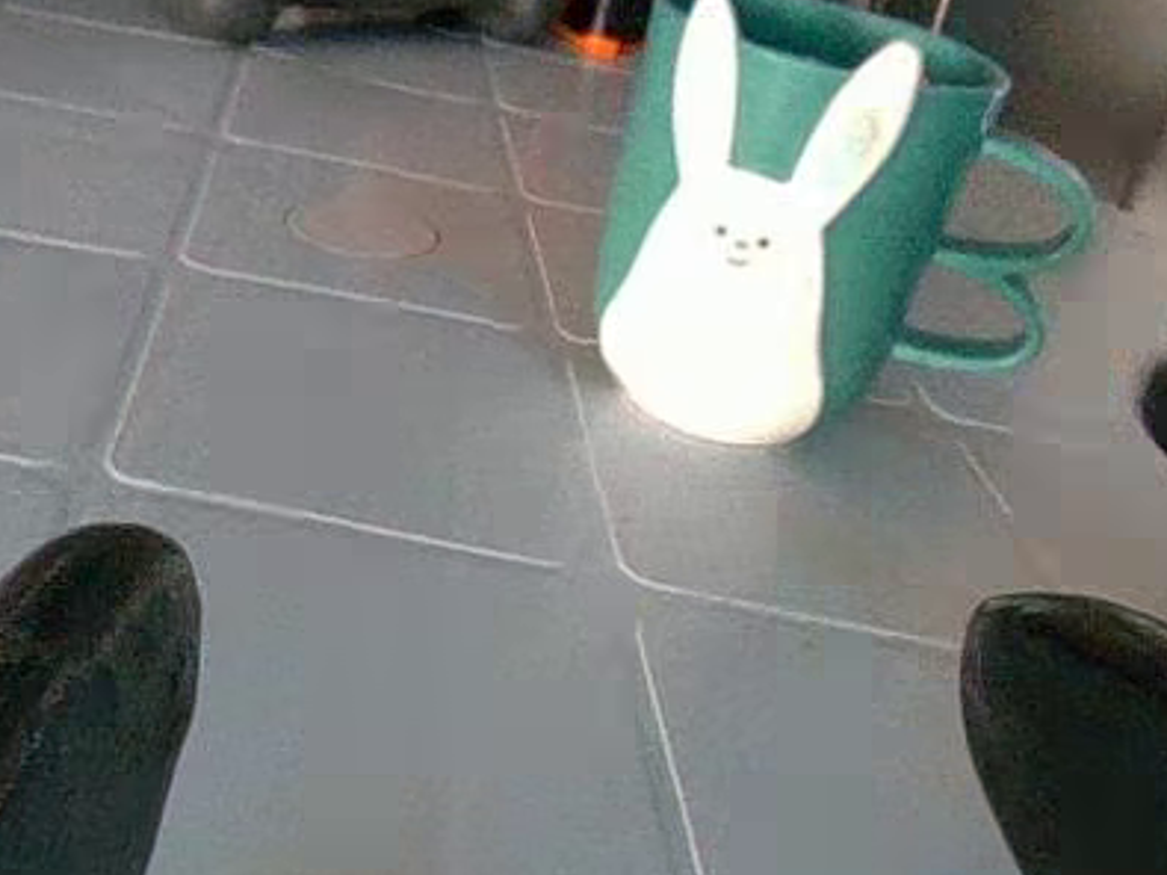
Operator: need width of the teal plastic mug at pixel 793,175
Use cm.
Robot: 9.8 centimeters
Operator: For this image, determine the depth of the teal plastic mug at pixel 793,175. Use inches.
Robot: 10.1 inches
